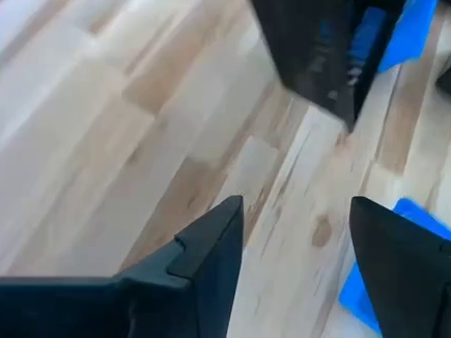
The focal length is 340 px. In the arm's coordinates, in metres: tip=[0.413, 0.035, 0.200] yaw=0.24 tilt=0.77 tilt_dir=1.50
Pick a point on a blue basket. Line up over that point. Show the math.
Blue basket: pixel (355, 300)
Where the gripper would land: (218, 259)
Gap right in the picture ≈ 0.131 m
Gap up in the picture ≈ -0.035 m
Picture right, in the arm's axes = (cos(yaw), sin(yaw)) = (cos(0.24), sin(0.24)) = (0.971, 0.238)
Picture up, in the arm's axes = (-sin(yaw), cos(yaw)) = (-0.238, 0.971)
Move = gap right · picture right + gap up · picture up = 0.131 · (0.971, 0.238) + (-0.035) · (-0.238, 0.971) = (0.136, -0.003) m
Goal = tip + move = (0.413, 0.035) + (0.136, -0.003) = (0.549, 0.032) m
Distance to move = √(0.136² + (-0.003)²) = 0.136 m
Already lined up (within 0.02 m)? 0.136 ≥ 0.02, so no
